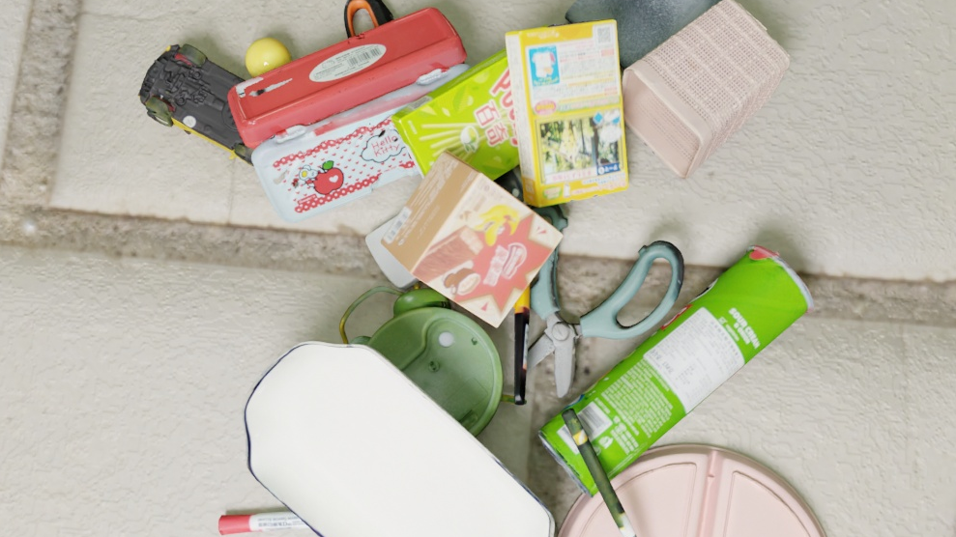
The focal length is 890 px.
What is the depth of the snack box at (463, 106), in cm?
73.3
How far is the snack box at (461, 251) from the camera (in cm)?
70.4
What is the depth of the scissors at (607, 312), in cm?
73.0
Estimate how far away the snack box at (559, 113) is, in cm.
72.5
